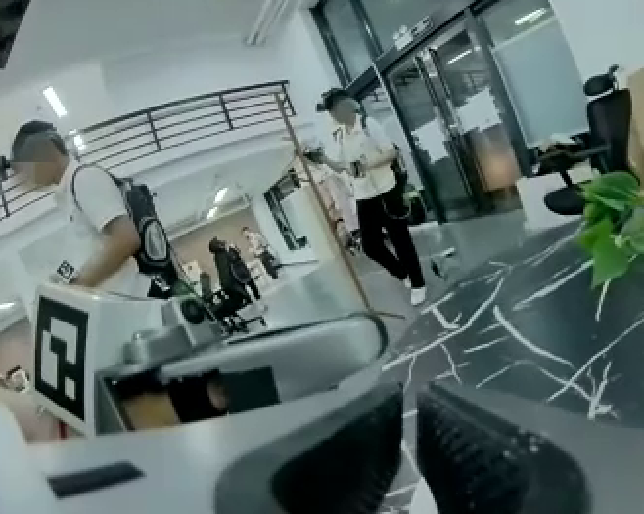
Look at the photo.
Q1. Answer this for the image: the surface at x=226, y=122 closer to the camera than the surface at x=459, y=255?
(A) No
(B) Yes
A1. (A) No

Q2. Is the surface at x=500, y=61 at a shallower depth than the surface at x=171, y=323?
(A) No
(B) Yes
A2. (A) No

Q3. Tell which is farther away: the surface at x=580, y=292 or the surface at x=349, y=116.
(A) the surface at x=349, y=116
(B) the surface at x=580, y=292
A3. (A) the surface at x=349, y=116

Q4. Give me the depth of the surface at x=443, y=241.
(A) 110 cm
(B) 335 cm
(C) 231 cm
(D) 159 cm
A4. (B) 335 cm

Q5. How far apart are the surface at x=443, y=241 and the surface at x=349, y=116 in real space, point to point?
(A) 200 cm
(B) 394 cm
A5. (A) 200 cm

